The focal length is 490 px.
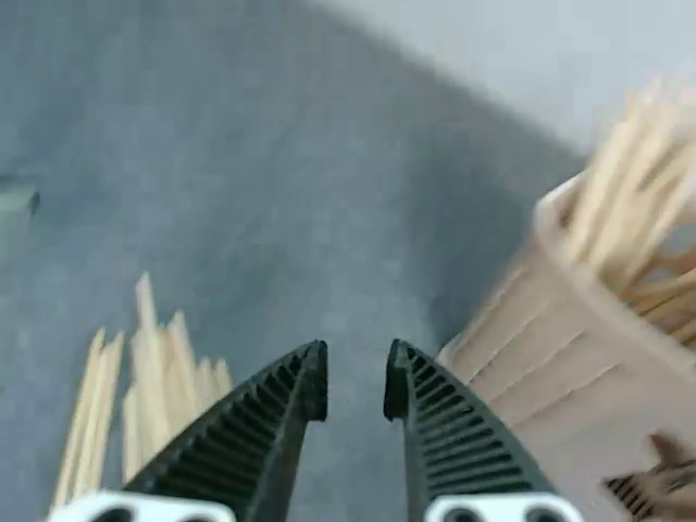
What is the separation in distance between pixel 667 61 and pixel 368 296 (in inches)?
10.26

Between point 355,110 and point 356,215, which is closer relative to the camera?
point 356,215

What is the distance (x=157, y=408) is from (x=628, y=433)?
0.223 meters

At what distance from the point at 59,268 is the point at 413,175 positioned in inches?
9.76

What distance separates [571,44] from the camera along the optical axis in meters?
0.370

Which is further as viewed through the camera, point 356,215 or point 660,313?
point 356,215

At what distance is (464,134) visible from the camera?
1.345 ft

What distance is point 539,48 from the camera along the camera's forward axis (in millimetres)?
388

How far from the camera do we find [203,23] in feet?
1.448

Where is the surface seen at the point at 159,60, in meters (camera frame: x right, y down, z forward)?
(-0.167, -0.167, 0.408)

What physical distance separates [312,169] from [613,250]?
218 millimetres

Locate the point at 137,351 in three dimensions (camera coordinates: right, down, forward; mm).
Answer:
(-127, 51, 279)

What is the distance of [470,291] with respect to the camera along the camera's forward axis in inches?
13.01

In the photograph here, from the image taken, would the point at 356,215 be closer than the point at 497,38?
Yes

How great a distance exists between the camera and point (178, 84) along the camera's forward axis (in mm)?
395

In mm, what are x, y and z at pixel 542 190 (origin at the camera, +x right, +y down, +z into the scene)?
(143, -56, 388)

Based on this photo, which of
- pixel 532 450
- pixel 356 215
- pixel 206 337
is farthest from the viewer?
pixel 356 215

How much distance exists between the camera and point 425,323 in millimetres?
314

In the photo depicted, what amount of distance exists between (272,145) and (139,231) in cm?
11.6

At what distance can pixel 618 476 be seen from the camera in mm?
210

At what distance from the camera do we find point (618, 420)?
187 millimetres

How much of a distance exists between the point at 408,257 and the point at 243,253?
11.1 centimetres

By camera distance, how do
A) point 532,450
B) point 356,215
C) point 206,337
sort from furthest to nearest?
point 356,215, point 206,337, point 532,450
